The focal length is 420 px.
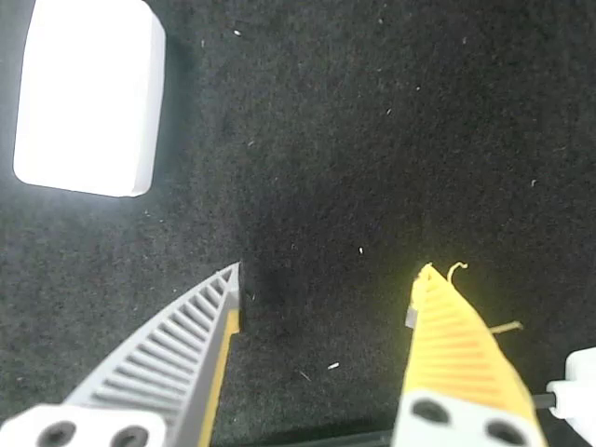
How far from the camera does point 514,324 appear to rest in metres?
0.14

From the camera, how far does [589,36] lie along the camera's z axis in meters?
0.13

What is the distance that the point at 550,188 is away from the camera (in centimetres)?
13.8

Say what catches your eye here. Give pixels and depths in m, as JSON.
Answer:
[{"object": "white rounded block", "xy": [88, 98], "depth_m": 0.109}]

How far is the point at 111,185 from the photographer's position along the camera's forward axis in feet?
0.37

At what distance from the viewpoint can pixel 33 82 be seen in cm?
10.8

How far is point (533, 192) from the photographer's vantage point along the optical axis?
0.14 m

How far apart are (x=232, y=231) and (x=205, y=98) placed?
0.04m

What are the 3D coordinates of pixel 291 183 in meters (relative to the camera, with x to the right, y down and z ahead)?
(0.001, -0.011, 0.134)

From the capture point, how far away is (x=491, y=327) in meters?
0.14

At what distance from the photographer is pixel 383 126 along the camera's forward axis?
13.3cm

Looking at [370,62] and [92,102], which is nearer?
[92,102]

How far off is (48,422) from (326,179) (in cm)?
9.5

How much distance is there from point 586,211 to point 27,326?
0.606 feet

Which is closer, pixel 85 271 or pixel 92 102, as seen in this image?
pixel 92 102

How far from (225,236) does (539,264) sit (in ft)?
0.34

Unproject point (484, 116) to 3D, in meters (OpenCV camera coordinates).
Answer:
(0.062, -0.032, 0.134)
